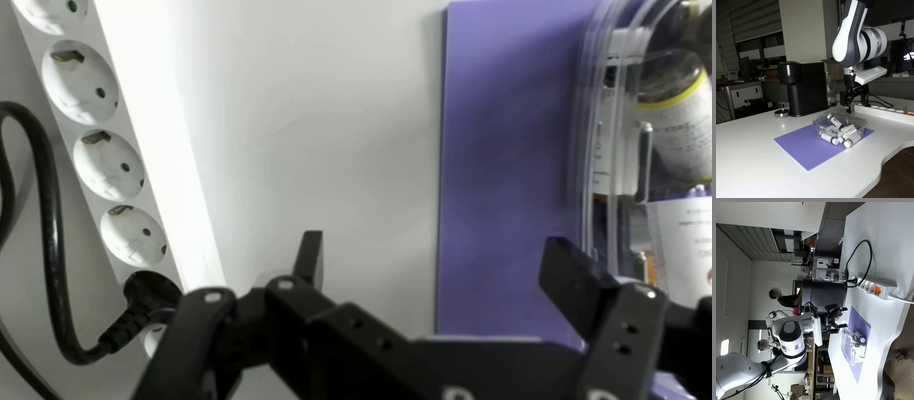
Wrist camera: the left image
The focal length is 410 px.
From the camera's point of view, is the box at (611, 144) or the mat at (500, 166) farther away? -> The mat
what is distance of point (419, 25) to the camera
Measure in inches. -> 7.8 in
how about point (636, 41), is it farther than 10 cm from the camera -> Yes
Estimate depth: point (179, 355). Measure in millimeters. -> 87 mm
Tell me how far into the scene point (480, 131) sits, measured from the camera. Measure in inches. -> 8.4 in
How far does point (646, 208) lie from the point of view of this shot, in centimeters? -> 18.6 cm
